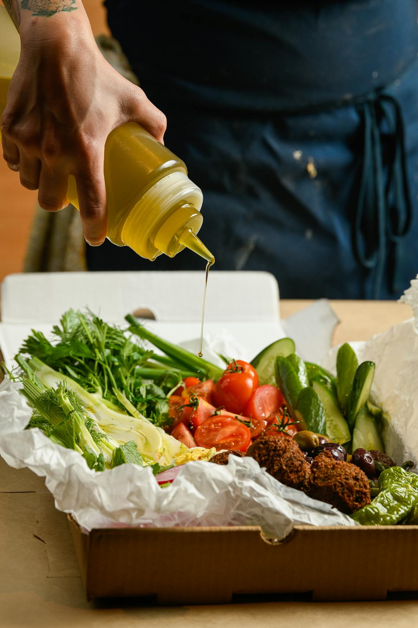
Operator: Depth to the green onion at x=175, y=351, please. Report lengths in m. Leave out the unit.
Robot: 1.005
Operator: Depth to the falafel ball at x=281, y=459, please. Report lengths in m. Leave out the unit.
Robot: 0.730
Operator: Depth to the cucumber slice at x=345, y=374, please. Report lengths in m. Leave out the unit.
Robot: 0.939
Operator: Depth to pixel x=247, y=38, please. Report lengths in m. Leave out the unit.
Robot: 1.188
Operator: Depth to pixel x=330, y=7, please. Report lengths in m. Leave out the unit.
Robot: 1.185
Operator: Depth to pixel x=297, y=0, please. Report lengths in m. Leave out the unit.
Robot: 1.169
